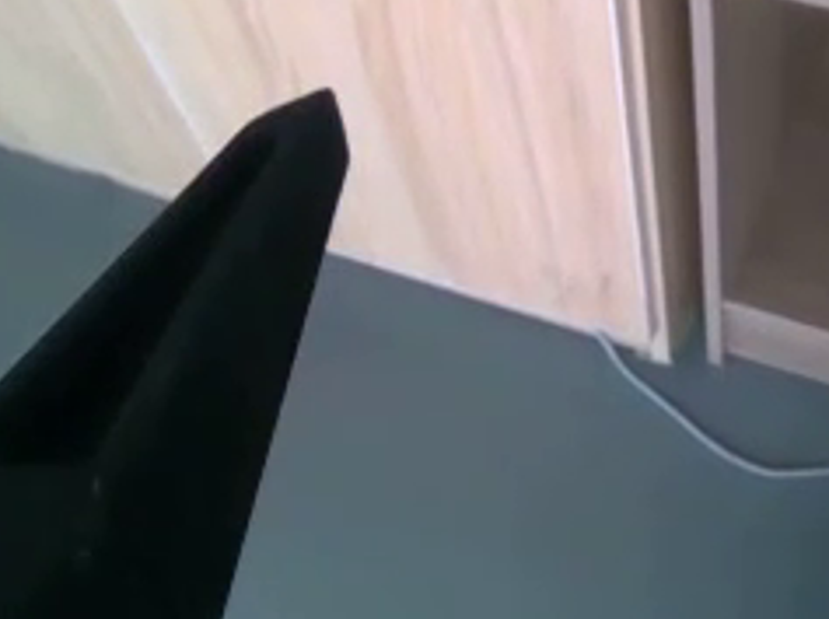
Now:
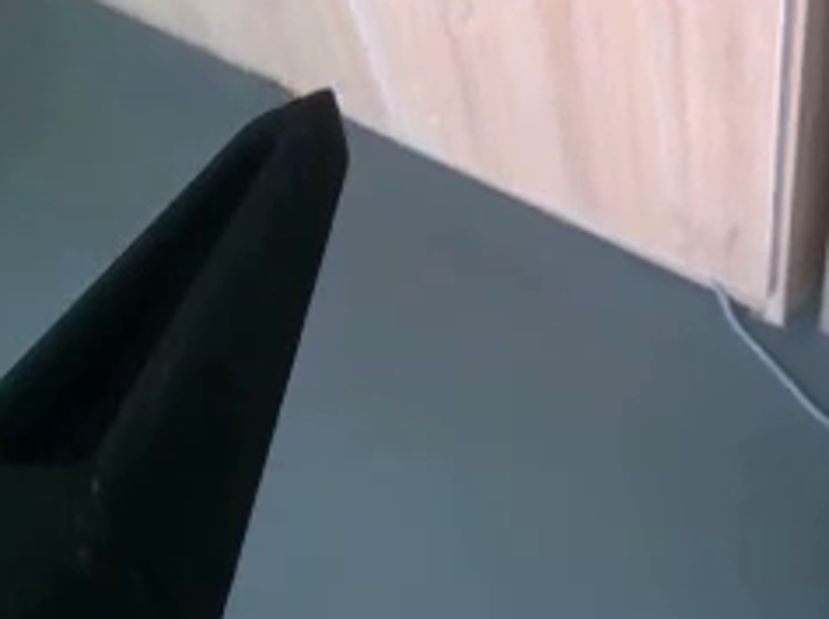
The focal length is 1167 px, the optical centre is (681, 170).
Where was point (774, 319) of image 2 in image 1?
[661, 358]
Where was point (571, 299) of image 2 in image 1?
[451, 365]
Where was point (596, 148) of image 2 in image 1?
[452, 213]
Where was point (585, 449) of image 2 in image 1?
[483, 522]
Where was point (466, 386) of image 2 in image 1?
[351, 474]
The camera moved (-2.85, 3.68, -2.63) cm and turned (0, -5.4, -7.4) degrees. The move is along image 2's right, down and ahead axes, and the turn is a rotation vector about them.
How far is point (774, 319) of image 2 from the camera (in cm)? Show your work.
Same point in image 1: (661, 358)
Lens distortion: small
With the camera's turn undone = (661, 358) rotated by (0, 5.4, 7.4) degrees = (747, 361)
Parallax in y = 361 - 319 = 42 px
Pixels from centre = 361 - 170 = 191 px
Depth = (focal length * move down - pixels from centre * move ahead) / parallax = (1167 * 3.68 - 191 * (-2.63)) / 42 = (4294.56 - (-502.33)) / 42 = 4796.89 / 42 = 114.2 cm
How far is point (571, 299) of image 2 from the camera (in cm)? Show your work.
Same point in image 1: (451, 365)
Lens distortion: small
With the camera's turn undone = (451, 365) rotated by (0, 5.4, 7.4) degrees = (540, 338)
Parallax in y = 338 - 299 = 39 px
Pixels from centre = 338 - 170 = 168 px
Depth = (focal length * move down - pixels from centre * move ahead) / parallax = (1167 * 3.68 - 168 * (-2.63)) / 39 = (4294.56 - (-441.84)) / 39 = 4736.4 / 39 = 121.4 cm
